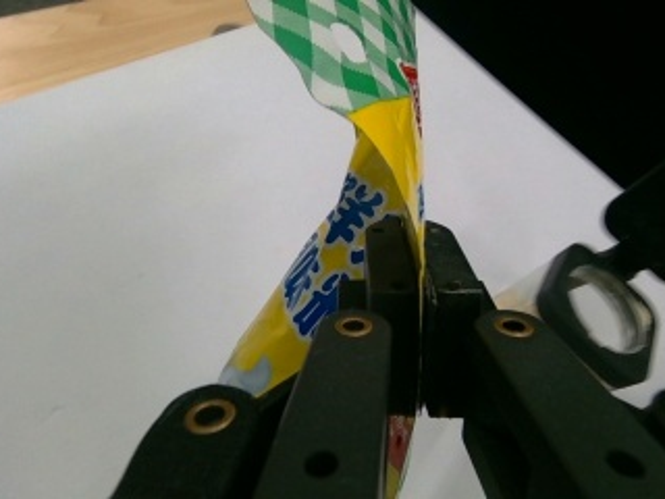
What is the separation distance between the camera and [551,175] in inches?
17.92

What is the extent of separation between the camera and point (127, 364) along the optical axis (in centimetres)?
22.6

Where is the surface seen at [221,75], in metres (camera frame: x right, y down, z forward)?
(-0.086, -0.135, 0.355)

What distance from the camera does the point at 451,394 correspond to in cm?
8.3

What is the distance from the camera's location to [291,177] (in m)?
0.325

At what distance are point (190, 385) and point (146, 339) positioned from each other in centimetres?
3.3

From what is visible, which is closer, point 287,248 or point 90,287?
point 90,287

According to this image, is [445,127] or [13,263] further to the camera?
[445,127]

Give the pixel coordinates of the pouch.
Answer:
(377, 196)

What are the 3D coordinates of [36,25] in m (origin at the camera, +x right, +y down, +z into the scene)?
(-0.219, -0.166, 0.344)

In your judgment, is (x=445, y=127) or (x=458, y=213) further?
(x=445, y=127)

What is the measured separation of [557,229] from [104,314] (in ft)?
1.236

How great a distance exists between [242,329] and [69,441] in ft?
0.304

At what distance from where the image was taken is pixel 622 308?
0.894ft

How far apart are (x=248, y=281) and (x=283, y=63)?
0.213m

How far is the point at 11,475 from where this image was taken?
190 millimetres

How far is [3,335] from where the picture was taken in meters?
0.214

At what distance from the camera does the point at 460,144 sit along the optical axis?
42.1cm
